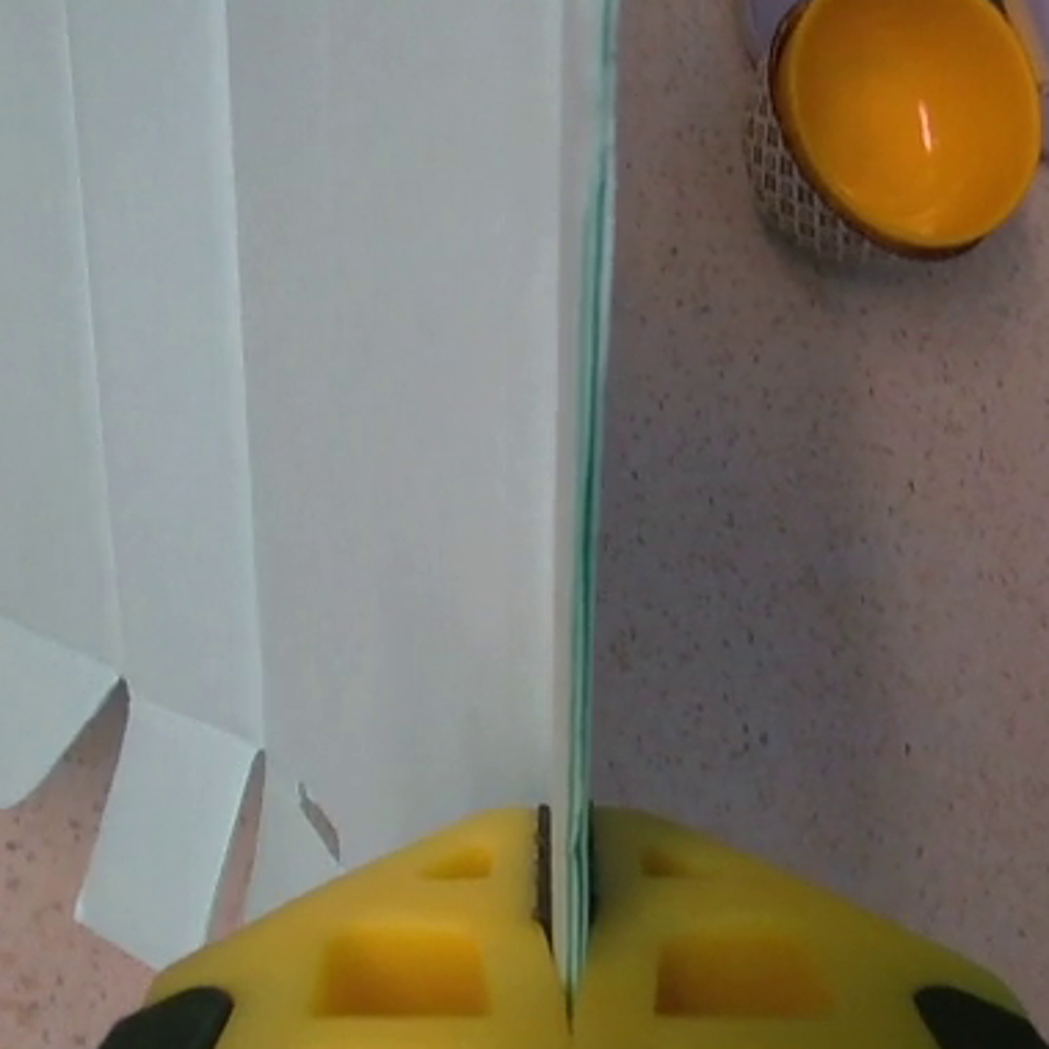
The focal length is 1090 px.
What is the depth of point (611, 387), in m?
0.41
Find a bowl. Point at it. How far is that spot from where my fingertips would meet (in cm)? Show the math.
Where the fingertips would meet: pixel (569, 868), depth ≈ 9.3 cm
Bowl: pixel (901, 75), depth ≈ 44.1 cm
Ahead = object depth − fingertip depth = 44.1 − 9.3 = 34.8 cm
Right of the fingertips ≈ 14.1 cm
Down from the fingertips ≈ -19.5 cm
Straight-line distance = √(ahead² + right² + down²) = √(34.8² + 14.1² + (-19.5)²) = 42.3 cm
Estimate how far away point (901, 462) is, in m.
0.47
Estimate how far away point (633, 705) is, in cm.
38.6
